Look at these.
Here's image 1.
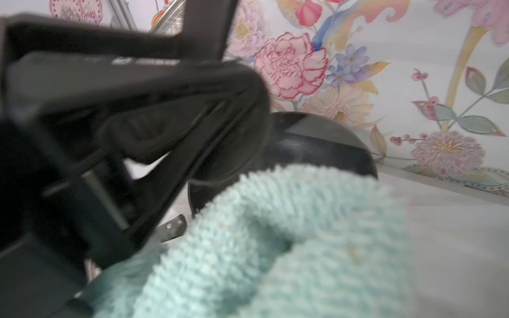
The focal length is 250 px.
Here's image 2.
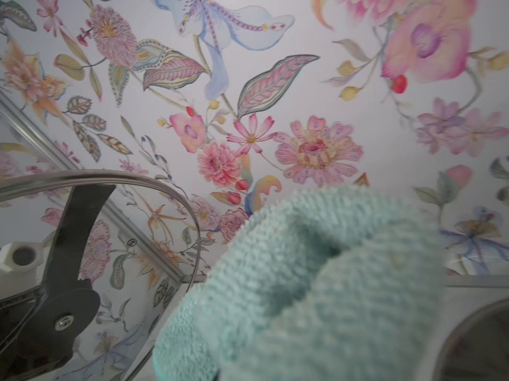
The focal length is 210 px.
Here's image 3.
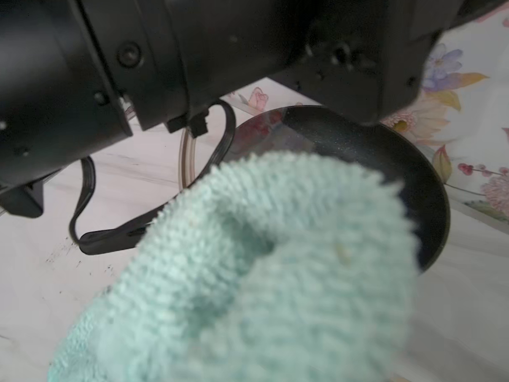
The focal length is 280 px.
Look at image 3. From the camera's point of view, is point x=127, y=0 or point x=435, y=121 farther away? point x=435, y=121
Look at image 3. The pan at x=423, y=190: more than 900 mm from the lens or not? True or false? false
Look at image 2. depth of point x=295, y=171 around 411 mm
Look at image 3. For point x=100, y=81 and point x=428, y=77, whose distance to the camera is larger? point x=428, y=77
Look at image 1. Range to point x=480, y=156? around 465 mm
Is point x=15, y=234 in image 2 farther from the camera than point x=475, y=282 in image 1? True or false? true
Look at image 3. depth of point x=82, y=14 around 52 mm
